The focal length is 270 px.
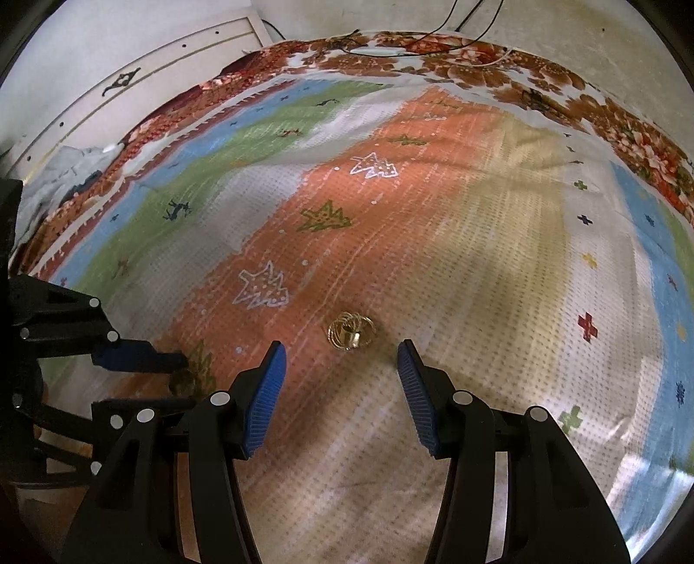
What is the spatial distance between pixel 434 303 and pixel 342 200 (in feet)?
0.34

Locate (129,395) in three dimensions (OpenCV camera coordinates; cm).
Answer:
(-13.8, 7.1, 11.6)

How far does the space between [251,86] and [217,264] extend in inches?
21.95

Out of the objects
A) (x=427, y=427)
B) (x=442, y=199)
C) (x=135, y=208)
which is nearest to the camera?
(x=427, y=427)

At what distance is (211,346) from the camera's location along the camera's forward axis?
13.6 centimetres

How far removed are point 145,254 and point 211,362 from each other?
0.436 ft

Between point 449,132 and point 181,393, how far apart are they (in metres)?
0.33

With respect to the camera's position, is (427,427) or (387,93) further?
(387,93)

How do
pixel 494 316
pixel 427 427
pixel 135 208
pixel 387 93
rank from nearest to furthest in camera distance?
pixel 427 427 < pixel 494 316 < pixel 135 208 < pixel 387 93

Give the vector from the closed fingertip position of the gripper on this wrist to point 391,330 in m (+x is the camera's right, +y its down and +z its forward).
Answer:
(0.021, -0.014, 0.000)

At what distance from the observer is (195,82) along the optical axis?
583mm

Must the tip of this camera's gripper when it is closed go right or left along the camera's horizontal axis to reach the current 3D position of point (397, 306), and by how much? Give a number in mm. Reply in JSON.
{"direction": "right", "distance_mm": 26}

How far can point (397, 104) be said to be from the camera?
28.7cm

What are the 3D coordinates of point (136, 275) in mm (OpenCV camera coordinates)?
(-174, -7, 171)

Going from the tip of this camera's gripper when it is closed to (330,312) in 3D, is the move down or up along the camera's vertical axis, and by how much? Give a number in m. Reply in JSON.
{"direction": "up", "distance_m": 0.022}

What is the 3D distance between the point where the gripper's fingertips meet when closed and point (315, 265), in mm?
60

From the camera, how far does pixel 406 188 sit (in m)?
0.19

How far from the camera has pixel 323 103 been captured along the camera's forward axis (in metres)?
0.31

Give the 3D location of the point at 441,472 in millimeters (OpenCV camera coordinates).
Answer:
(41, 80, 88)

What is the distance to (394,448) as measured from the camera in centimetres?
9.8

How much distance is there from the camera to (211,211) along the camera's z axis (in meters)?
0.20

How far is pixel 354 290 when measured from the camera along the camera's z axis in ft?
0.48

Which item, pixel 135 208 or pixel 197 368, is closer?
pixel 197 368

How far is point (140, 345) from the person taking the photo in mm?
112

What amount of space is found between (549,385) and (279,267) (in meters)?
0.17

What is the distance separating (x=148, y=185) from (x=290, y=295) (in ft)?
0.96
